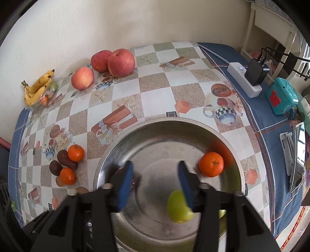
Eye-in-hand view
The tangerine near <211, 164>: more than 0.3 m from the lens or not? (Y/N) N.
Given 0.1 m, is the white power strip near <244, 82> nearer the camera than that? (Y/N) N.
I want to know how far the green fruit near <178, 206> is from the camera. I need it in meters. 0.118 m.
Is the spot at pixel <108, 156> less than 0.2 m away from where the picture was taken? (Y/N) Y.
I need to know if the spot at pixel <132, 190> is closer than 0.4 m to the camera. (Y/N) Y.
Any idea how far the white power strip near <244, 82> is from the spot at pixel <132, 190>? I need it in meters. 0.340 m.
